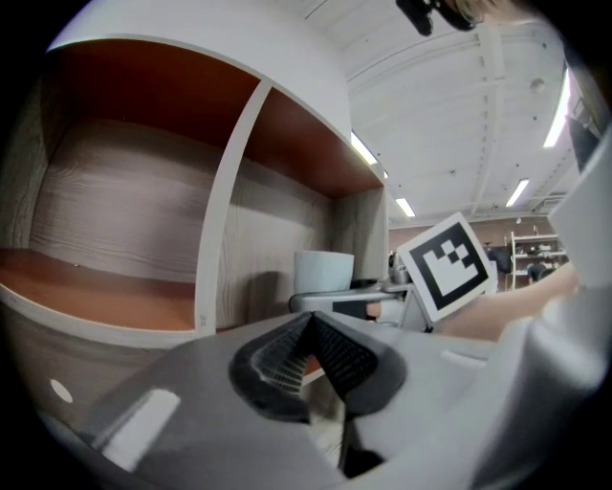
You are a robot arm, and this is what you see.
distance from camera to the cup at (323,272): 153 millimeters
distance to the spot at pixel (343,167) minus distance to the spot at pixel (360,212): -66 millimeters
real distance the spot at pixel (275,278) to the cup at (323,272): 115 millimeters
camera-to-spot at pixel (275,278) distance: 238 millimeters
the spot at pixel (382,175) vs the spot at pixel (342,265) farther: the spot at pixel (382,175)
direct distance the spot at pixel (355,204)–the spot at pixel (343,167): 99 millimeters
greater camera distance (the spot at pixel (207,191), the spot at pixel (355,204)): the spot at pixel (355,204)
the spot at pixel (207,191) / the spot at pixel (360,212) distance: 274 millimeters
